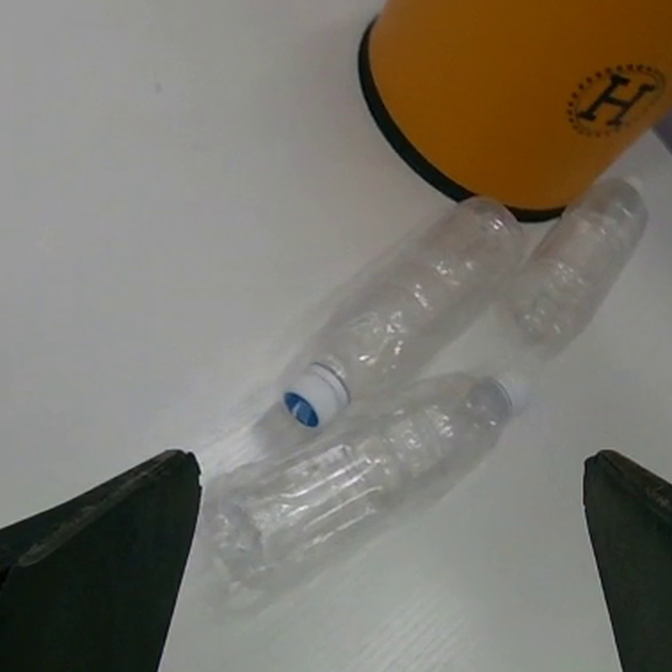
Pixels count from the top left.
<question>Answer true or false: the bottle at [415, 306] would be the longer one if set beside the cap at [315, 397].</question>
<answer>True</answer>
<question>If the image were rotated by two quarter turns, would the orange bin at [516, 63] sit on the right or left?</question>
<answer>Left</answer>
